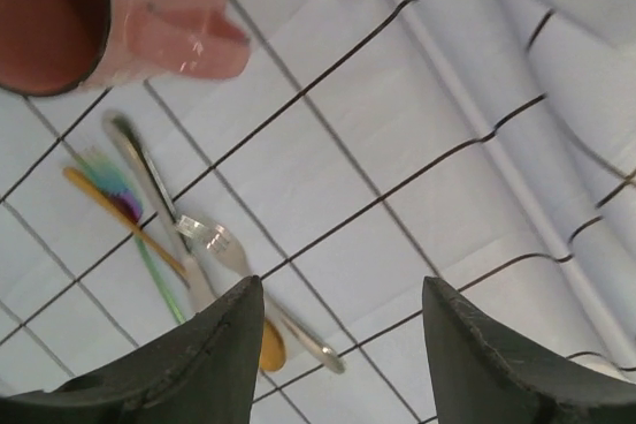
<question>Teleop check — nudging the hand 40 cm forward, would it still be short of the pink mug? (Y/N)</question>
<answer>N</answer>
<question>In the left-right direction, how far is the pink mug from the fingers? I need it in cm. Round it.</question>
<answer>15 cm left</answer>
